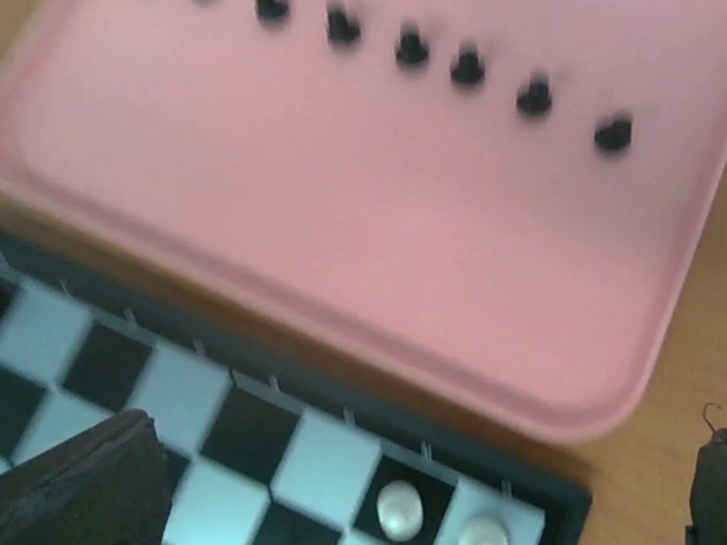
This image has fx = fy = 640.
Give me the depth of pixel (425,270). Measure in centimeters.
~26.7 cm.
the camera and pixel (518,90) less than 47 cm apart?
Yes.
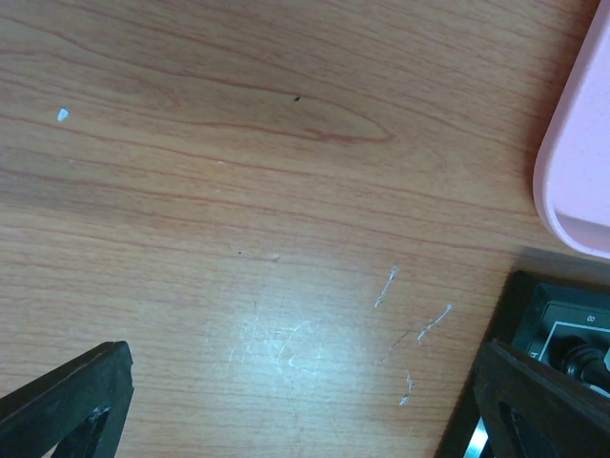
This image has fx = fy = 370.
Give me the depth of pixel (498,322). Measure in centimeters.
~16.2 cm.
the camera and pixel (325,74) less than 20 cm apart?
Yes.
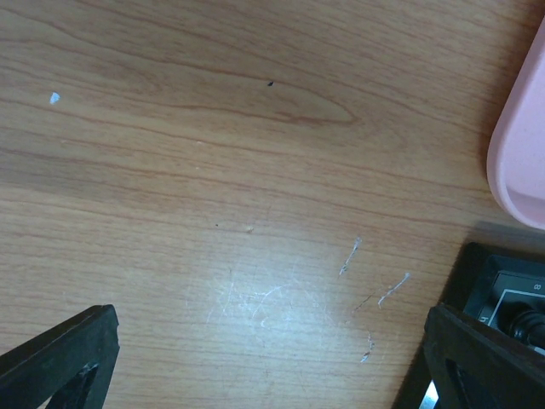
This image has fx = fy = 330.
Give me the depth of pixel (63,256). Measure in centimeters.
~13.0 cm.
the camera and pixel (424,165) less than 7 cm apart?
No.
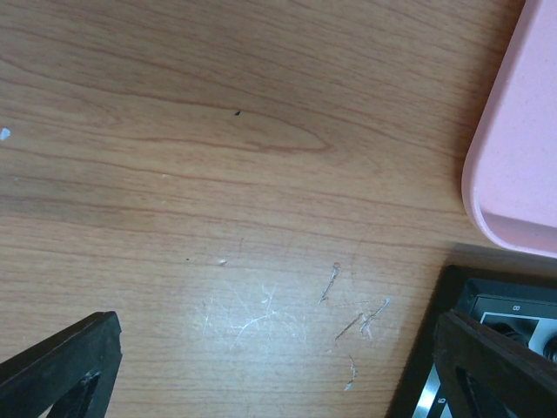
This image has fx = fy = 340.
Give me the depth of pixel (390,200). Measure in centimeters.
~14.2 cm.
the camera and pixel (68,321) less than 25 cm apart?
Yes.
